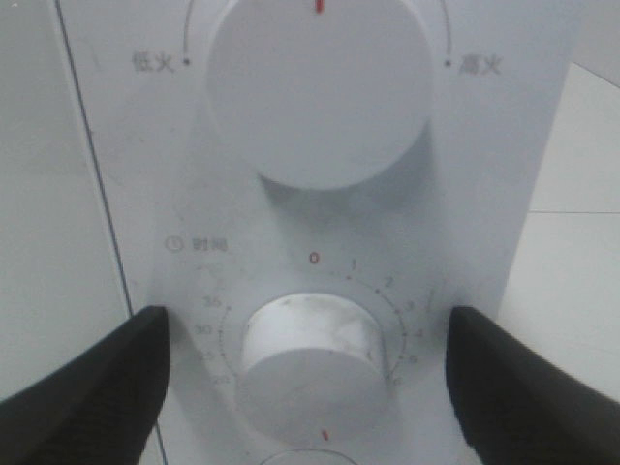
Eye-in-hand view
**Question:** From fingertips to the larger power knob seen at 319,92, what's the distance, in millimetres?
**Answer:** roughly 67 millimetres

